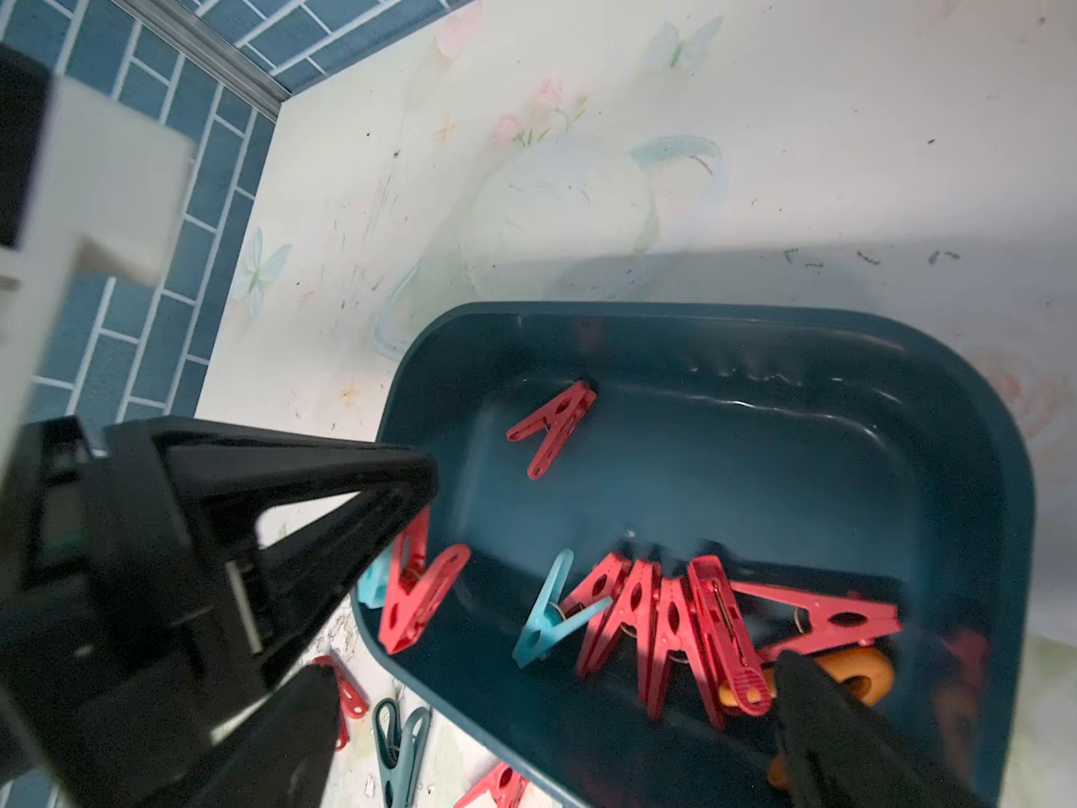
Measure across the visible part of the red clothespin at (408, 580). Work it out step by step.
Physical size ~ 2.6 cm
Opposite edges: (390, 569), (441, 601)
Apparent size = sqrt((441 - 390)**2 + (601 - 569)**2) = 60 px
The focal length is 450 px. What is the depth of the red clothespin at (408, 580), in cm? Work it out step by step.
Depth = focal length * physical size / apparent size = 450 * 2.6 / 60 = 19.5 cm
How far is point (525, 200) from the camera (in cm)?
31.6
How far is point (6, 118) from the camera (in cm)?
7.5
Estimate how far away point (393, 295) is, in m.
0.373
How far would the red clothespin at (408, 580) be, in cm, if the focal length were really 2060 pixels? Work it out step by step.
Depth = focal length * physical size / apparent size = 2060 * 2.6 / 60 = 89.3 cm
